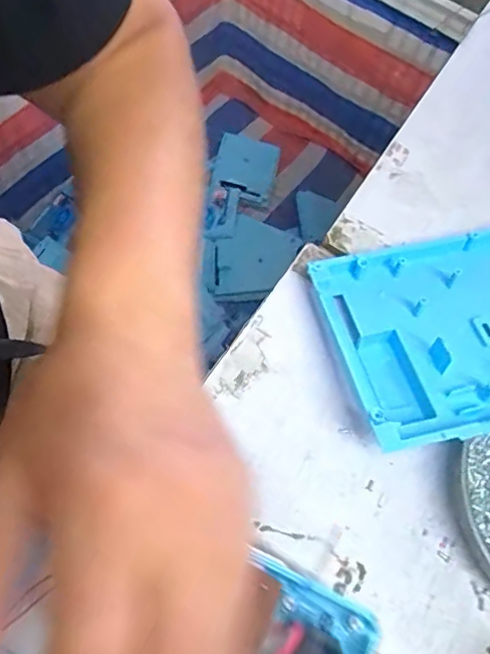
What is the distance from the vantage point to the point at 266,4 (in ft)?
3.637

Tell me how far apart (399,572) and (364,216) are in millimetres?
224

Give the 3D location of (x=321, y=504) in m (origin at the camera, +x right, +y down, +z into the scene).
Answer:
(0.042, 0.097, 0.323)

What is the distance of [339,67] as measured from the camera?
1104 millimetres

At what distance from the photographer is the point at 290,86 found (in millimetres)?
1228

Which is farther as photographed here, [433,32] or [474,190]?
[433,32]

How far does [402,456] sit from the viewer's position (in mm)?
336

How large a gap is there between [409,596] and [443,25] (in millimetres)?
929

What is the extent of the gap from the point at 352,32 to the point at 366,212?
0.789m

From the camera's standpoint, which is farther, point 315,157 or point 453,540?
point 315,157

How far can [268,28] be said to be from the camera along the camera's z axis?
3.761ft

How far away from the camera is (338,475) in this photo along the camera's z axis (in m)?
0.331

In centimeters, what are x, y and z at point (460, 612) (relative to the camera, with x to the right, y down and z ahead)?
(11.1, 14.7, 31.0)

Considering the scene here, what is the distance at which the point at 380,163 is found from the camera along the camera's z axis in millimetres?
420

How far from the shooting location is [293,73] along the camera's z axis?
1195 millimetres

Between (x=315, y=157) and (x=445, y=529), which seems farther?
(x=315, y=157)

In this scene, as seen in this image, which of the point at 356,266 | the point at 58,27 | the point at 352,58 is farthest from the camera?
the point at 352,58

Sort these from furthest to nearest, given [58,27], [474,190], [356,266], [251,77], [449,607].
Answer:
1. [251,77]
2. [474,190]
3. [356,266]
4. [449,607]
5. [58,27]

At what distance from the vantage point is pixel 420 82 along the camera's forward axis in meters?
1.019

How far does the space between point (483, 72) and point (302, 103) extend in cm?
81.3

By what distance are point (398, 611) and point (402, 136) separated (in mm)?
322

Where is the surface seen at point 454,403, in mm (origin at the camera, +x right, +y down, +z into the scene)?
(117, 41, 326)

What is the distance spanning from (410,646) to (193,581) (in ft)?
0.634
